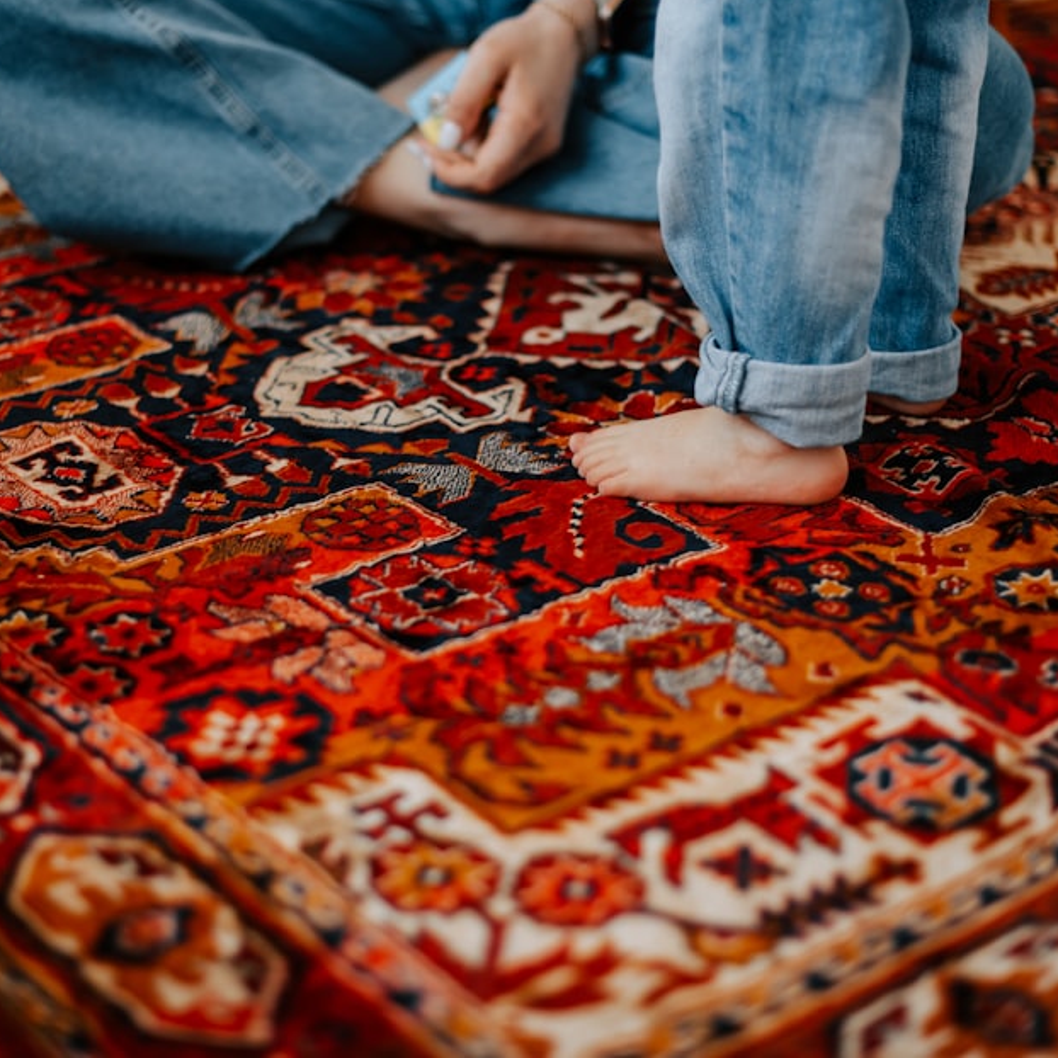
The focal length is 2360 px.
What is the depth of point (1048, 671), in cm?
122.9
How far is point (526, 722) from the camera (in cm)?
120.0
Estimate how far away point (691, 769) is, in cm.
117.0
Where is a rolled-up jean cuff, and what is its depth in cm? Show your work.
Pixel: (786, 395)
Opposite edges: (698, 375), (864, 412)
Span in pixels = √((864 - 698)² + (412 - 375)²) = 170 px
True span ≈ 9.5 cm
Depth = focal length · true span / span in pixels = 2360 · 9.5 / 170 = 131.9 cm
